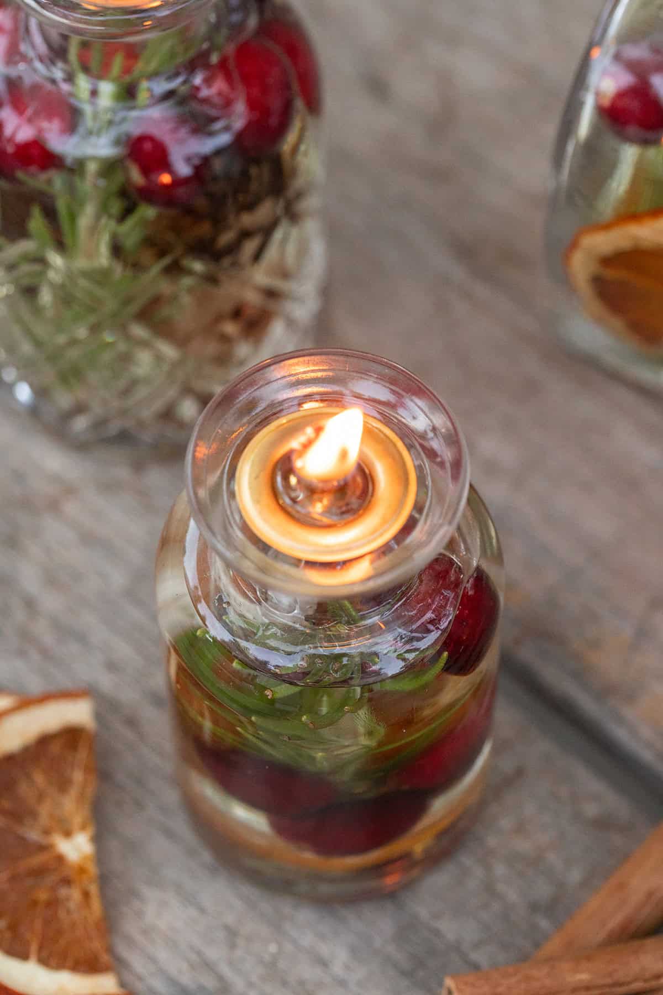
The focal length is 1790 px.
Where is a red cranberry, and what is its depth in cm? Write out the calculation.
Pixel: (353, 824)
Opposite edges: (277, 834), (425, 810)
Apparent size = √((425 - 277)² + (834 - 810)²) = 150 px
Real size ≈ 2.5 cm
Depth = focal length · real size / apparent size = 1790 · 2.5 / 150 = 29.8 cm
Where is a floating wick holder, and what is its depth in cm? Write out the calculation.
Pixel: (326, 532)
Opposite edges: (235, 486), (415, 496)
Apparent size = √((415 - 235)² + (496 - 486)²) = 180 px
Real size ≈ 2.8 cm
Depth = focal length · real size / apparent size = 1790 · 2.8 / 180 = 27.8 cm
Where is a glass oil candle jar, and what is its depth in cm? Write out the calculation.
Pixel: (331, 625)
Opposite edges: (323, 354), (335, 895)
Apparent size = √((335 - 323)² + (895 - 354)²) = 541 px
Real size ≈ 8.5 cm
Depth = focal length · real size / apparent size = 1790 · 8.5 / 541 = 28.1 cm
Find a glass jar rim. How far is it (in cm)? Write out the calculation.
Pixel: (344, 391)
Opposite edges: (187, 465), (467, 462)
Apparent size = √((467 - 187)² + (465 - 462)²) = 280 px
Real size ≈ 4.3 cm
Depth = focal length · real size / apparent size = 1790 · 4.3 / 280 = 27.5 cm
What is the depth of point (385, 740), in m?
0.283
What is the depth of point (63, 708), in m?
0.337
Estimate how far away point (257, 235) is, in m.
0.340
